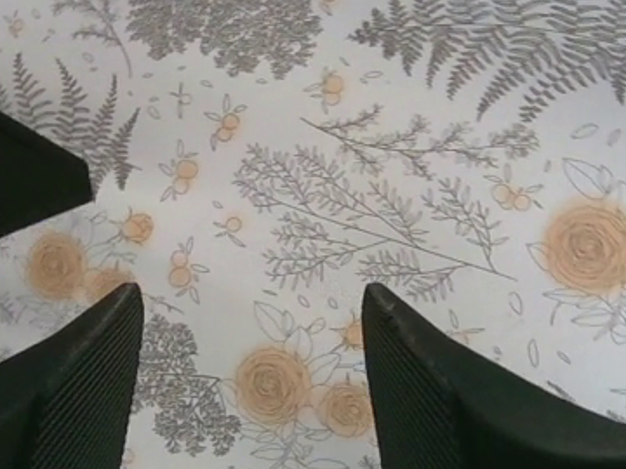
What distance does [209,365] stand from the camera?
0.367 metres

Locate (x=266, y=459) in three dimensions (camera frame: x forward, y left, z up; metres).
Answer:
(0.355, 0.024, -0.116)

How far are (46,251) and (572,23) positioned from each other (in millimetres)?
315

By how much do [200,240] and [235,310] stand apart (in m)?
0.043

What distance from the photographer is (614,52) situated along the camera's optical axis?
13.60 inches

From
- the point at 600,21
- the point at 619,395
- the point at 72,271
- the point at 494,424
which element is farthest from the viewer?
the point at 72,271

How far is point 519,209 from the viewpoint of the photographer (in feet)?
1.133

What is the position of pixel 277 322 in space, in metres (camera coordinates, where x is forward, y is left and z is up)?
(0.362, 0.019, -0.046)

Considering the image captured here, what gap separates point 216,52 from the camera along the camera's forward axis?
38.8cm

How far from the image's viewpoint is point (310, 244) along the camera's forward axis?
36.4 cm

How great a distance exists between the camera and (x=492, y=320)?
342 mm

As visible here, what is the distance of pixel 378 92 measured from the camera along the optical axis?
366 mm

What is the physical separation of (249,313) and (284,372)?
3.6 cm

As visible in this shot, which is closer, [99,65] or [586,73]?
[586,73]

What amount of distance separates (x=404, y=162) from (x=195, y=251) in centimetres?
12.3

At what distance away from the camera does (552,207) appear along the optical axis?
343 mm

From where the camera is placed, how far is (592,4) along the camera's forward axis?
0.350m

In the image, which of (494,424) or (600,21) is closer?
(494,424)

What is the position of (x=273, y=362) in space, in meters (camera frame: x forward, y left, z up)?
(0.360, 0.021, -0.067)

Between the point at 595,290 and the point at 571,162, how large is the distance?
63 millimetres

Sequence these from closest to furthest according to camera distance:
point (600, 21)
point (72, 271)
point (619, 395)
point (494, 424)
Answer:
point (494, 424) → point (619, 395) → point (600, 21) → point (72, 271)

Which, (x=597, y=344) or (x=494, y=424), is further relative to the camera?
(x=597, y=344)

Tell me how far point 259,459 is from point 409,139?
18.3 cm
